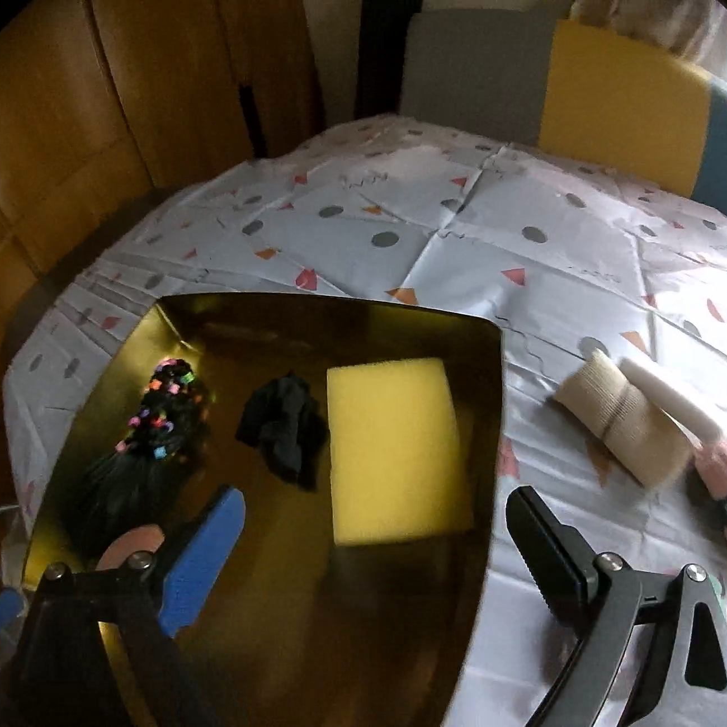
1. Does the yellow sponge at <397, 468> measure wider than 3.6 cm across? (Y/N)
Y.
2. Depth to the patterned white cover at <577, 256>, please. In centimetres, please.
Approximately 31.3 cm.
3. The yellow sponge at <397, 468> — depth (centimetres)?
Roughly 16.6 cm.
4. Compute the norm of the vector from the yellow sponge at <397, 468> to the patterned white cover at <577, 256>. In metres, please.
Roughly 0.320 m.
